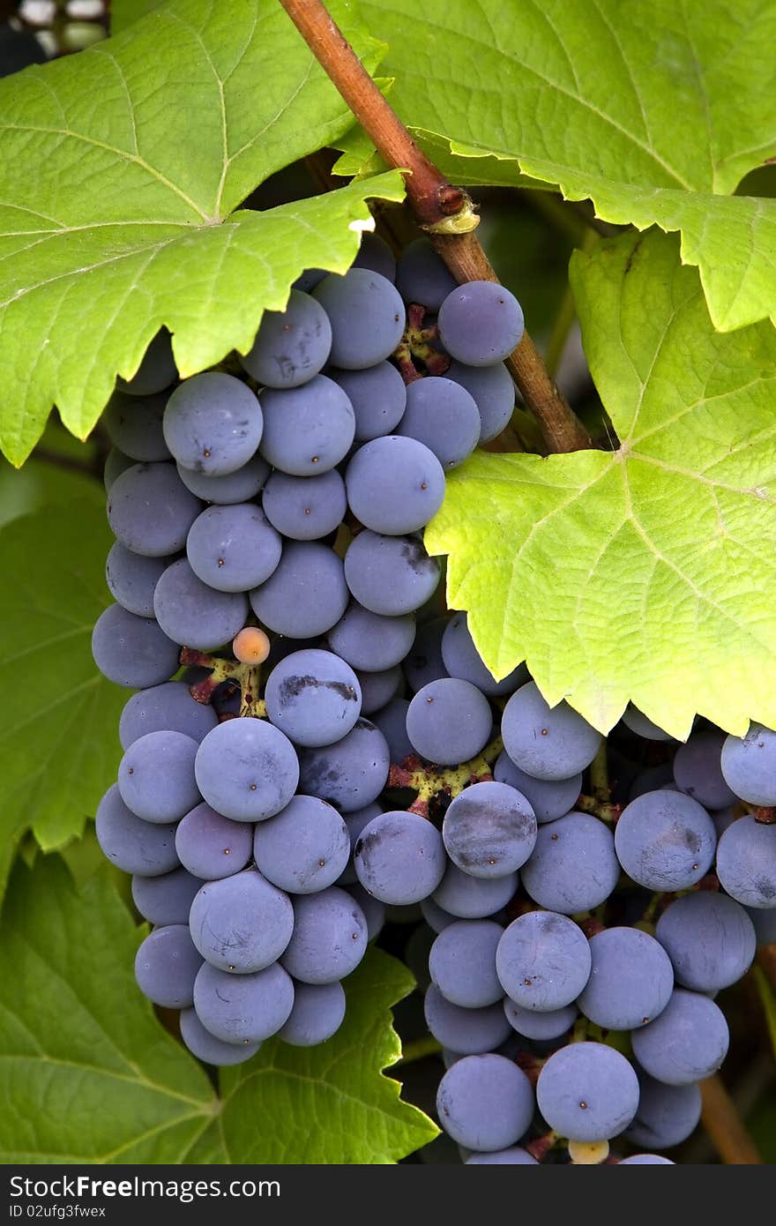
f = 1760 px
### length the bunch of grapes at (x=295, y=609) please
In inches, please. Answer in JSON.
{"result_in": 5.6}

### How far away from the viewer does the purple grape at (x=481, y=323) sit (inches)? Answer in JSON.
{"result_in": 12.0}

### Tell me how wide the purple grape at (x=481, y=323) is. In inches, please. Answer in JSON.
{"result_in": 0.6}

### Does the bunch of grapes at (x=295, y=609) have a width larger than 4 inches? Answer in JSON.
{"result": false}

